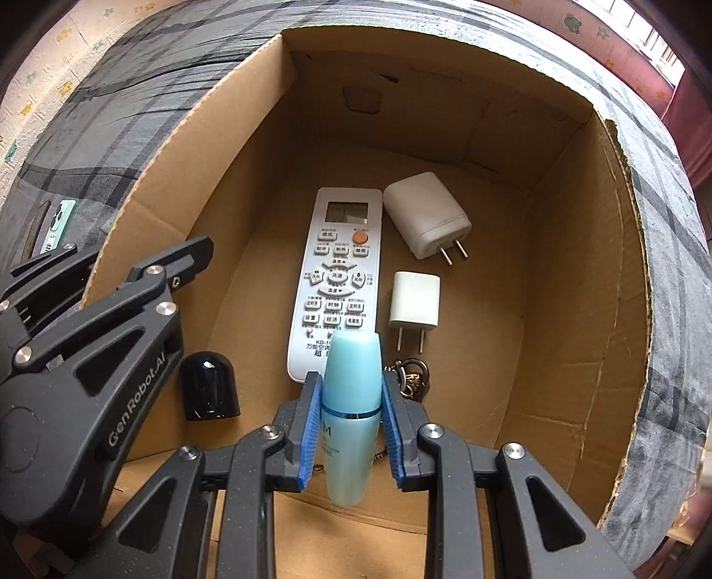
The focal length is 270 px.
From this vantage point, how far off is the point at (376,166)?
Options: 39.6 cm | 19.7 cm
19.7 cm

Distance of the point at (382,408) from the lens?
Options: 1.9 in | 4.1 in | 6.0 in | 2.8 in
4.1 in

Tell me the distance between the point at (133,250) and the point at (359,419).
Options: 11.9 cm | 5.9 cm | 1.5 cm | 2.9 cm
11.9 cm

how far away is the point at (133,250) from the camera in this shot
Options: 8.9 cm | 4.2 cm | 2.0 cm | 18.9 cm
8.9 cm

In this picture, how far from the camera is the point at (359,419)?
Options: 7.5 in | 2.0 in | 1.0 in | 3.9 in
3.9 in

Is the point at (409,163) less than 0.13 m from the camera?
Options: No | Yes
No

